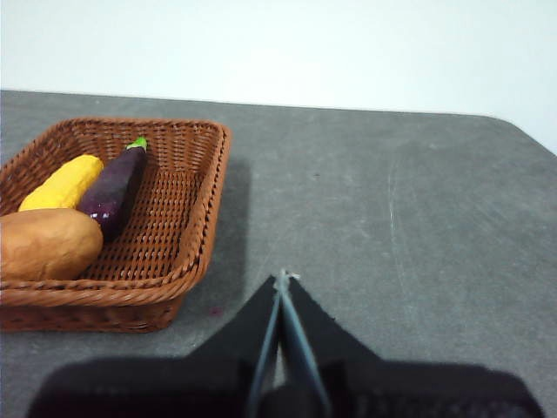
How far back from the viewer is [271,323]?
95mm

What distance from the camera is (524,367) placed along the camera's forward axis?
272 mm

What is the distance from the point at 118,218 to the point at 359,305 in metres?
0.211

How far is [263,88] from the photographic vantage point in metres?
0.708

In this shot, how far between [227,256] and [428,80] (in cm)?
53.1

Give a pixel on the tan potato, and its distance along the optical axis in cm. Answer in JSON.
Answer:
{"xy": [44, 243], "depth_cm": 25.9}

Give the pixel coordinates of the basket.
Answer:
[187,236]

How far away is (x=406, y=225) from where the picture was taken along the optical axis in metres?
0.412

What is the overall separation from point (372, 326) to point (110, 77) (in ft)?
2.096

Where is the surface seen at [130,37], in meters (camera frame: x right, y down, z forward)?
(-0.259, -0.285, 0.662)

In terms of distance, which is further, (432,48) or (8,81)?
(8,81)

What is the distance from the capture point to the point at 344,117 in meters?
0.693

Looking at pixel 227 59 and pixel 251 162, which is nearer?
pixel 251 162

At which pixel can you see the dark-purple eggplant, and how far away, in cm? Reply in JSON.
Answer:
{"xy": [114, 186], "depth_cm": 35.1}

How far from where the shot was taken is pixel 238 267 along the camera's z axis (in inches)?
13.41

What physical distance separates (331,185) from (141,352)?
0.288m

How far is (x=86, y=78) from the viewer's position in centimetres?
70.3

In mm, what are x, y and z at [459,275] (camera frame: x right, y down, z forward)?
(154, 60, 349)

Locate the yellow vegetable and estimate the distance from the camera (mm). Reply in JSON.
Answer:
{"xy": [61, 183], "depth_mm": 347}

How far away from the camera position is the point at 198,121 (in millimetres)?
453

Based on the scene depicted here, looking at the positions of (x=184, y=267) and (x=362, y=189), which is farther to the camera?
(x=362, y=189)
